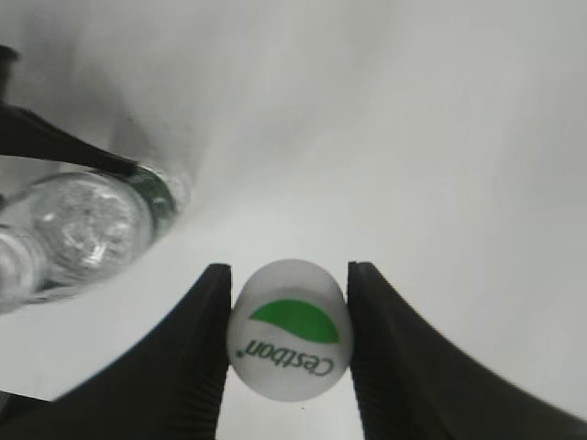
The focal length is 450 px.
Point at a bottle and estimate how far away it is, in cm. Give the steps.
Pixel: (290, 327)
Opposite edges: (289, 259), (289, 401)
Size in the image = 401 - 259 = 142 px
True size ~ 3.3 cm
Distance from the camera = focal length * true size / size in the image = 450 * 3.3 / 142 = 10.5 cm
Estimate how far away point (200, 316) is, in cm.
8.9
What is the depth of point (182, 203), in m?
0.33
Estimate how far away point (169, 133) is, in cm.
31.7
